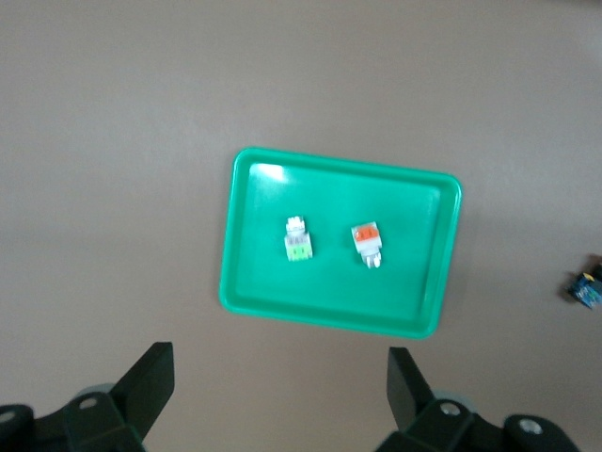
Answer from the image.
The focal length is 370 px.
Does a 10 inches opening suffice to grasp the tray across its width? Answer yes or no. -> no
